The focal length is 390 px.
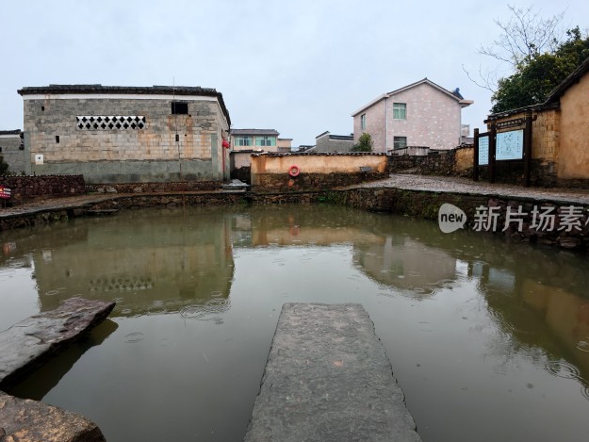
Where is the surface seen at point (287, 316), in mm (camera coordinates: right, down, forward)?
(-68, 875, 3599)

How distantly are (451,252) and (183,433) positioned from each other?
5.97 metres

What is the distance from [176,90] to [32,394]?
17974 mm

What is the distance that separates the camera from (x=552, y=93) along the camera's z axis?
11543mm

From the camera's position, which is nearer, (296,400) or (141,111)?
(296,400)

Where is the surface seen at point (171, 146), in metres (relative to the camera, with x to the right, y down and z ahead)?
(-6.13, -3.69, 18.87)

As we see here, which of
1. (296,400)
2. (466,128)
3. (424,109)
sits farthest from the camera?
(466,128)

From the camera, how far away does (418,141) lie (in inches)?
1186

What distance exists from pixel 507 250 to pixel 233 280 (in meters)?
5.00

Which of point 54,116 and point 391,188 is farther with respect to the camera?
point 54,116

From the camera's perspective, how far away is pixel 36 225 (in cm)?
1075

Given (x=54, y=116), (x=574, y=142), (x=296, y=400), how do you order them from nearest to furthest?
1. (x=296, y=400)
2. (x=574, y=142)
3. (x=54, y=116)

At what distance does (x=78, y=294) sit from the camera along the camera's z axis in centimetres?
477

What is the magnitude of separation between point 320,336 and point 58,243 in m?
7.22

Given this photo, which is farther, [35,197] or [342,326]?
[35,197]

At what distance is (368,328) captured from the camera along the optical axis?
11.0 feet

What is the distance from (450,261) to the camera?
6.38 metres

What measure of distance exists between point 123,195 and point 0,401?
598 inches

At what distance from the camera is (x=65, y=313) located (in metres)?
3.68

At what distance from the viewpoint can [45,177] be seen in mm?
15086

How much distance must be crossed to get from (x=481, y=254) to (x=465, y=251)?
0.34 metres

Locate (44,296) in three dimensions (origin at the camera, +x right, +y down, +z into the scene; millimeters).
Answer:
(-3113, 937, 4667)

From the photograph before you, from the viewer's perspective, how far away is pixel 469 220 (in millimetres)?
9847
